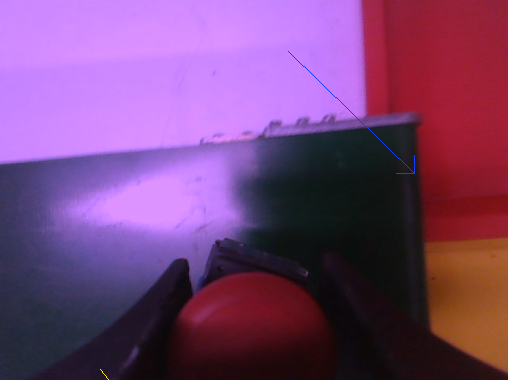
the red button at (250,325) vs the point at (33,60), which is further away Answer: point at (33,60)
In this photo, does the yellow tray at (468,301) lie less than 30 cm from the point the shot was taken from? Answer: Yes.
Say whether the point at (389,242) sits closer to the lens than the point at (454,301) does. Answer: Yes.
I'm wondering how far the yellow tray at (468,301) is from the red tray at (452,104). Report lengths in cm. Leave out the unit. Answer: 12.8
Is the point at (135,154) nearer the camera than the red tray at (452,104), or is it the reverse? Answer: point at (135,154)
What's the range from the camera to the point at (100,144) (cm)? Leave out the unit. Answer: 27.3
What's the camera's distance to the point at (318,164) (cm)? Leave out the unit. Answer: 19.6
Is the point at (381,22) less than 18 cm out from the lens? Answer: No.
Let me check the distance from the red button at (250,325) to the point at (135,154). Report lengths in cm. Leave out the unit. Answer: 13.9
